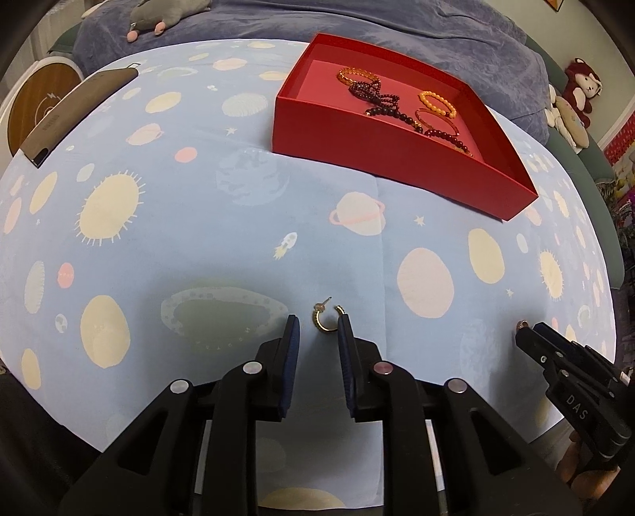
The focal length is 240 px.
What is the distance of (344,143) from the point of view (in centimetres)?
15.6

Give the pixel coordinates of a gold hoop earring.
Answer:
[326, 319]

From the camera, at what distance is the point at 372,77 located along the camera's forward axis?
0.27 meters

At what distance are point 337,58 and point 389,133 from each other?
0.24m

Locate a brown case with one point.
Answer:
[75,115]

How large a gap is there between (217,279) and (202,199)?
0.194 ft

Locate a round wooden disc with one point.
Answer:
(35, 99)

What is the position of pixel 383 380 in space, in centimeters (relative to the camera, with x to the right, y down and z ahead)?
(2.1, 3.9, 6.9)

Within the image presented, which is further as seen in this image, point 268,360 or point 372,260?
point 372,260

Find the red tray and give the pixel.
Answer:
(401,158)

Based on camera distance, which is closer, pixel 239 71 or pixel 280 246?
pixel 280 246

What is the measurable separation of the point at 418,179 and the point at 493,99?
996 mm

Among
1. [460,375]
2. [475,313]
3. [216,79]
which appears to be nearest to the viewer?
[460,375]

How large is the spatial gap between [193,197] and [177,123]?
0.10 m

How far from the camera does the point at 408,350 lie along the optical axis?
131mm

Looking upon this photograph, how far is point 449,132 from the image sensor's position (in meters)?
0.25

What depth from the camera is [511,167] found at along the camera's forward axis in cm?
18.9

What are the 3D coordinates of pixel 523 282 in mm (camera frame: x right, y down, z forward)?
(201, 24, 176)

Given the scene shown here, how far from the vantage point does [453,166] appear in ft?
0.51

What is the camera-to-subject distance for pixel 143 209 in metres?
0.14

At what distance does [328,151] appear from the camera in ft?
0.54
